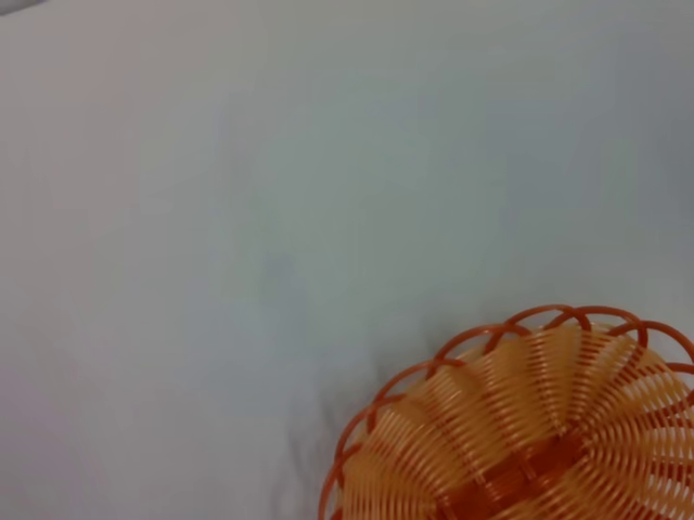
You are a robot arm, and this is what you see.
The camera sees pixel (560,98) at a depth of 34 cm.
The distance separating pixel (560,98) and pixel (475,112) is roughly 4 cm.
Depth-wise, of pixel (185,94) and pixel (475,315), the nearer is pixel (475,315).
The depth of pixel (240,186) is 36 cm.
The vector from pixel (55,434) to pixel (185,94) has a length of 19 cm.
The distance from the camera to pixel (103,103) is 38 cm.
